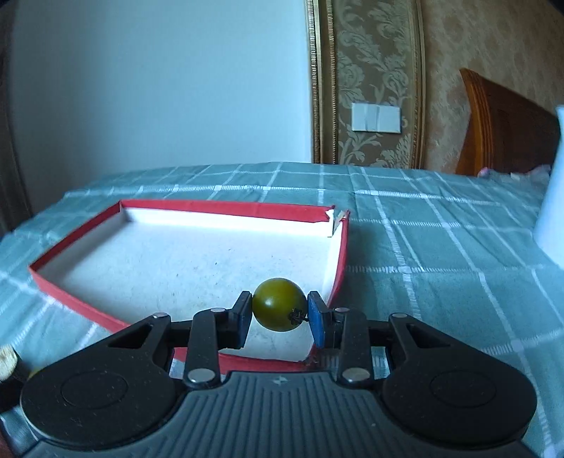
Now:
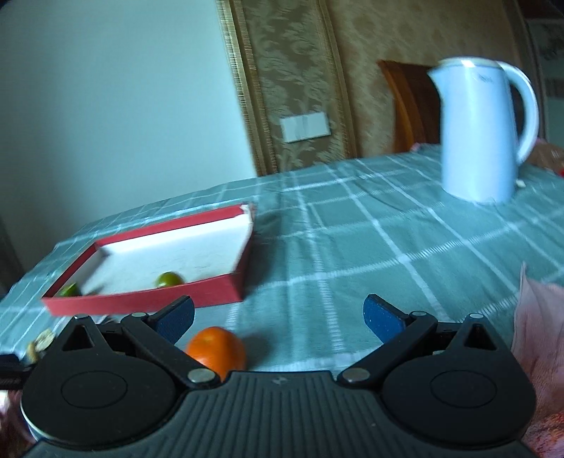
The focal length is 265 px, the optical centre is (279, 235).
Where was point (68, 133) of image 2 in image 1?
[105, 72]
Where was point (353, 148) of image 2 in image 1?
[419, 154]
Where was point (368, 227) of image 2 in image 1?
[474, 282]
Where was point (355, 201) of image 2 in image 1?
[449, 234]
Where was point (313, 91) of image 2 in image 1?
[392, 81]
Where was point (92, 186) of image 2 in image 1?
[121, 134]
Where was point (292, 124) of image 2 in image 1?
[362, 111]
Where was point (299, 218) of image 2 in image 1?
[386, 242]
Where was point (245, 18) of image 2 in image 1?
out of view
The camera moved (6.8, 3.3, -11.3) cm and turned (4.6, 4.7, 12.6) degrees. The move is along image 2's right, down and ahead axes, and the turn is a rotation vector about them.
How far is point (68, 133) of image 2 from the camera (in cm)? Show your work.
In image 1: (105, 72)
Lens distortion: too large to triangulate
Estimated depth ≈ 71.4 cm
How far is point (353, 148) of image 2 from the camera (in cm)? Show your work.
In image 1: (419, 154)
Lens distortion: too large to triangulate
Estimated depth ≈ 97.0 cm
